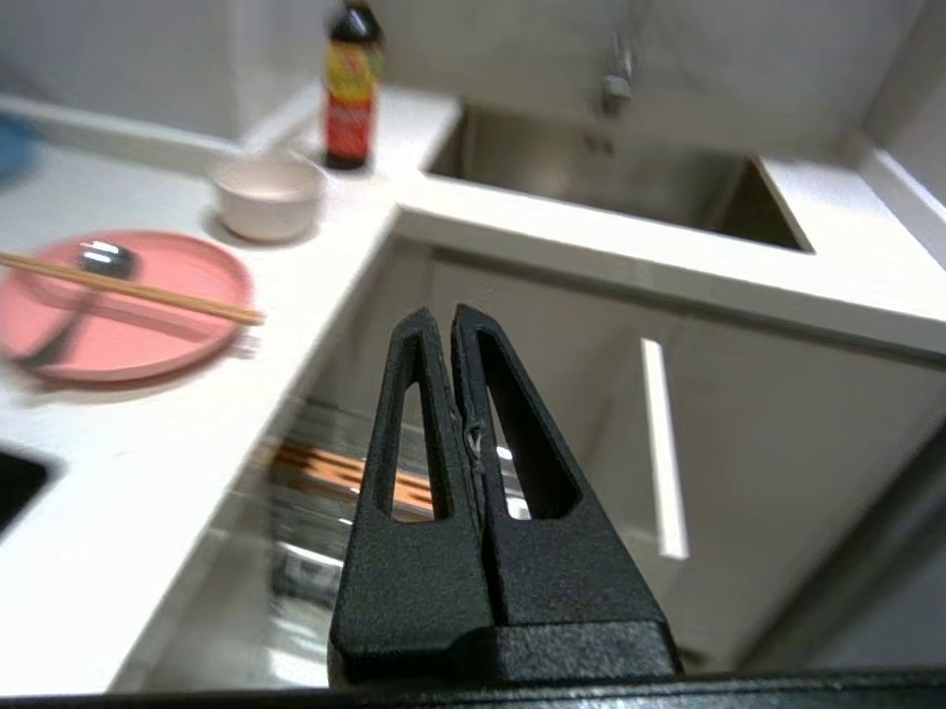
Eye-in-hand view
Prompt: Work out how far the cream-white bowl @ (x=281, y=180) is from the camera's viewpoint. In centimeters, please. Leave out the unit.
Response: 69.0

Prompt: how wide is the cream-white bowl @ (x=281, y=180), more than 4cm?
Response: Yes.

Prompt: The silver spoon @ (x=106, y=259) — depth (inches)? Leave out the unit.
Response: 21.8

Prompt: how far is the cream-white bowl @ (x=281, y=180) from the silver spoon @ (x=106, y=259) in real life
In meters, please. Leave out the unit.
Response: 0.214

